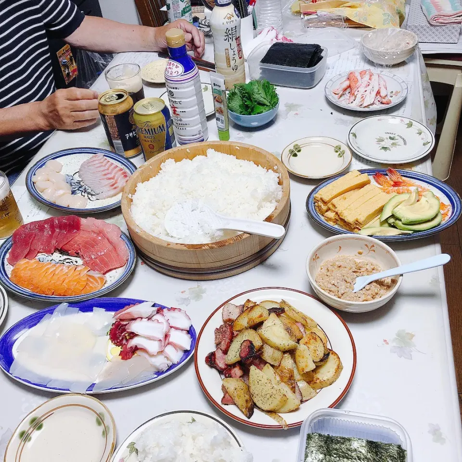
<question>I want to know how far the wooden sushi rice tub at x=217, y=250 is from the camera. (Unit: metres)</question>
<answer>About 1.078 m.</answer>
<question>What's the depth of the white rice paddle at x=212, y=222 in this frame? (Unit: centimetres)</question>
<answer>About 111.0 cm.</answer>
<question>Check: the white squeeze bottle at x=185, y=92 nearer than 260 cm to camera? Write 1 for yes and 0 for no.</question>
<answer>1</answer>
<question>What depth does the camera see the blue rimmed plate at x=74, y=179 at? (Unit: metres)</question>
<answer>About 1.357 m.</answer>
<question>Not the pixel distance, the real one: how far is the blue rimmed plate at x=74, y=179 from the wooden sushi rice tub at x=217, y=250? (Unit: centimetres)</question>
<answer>About 44.2 cm.</answer>
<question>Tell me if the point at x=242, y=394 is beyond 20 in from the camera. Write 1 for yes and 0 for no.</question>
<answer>1</answer>
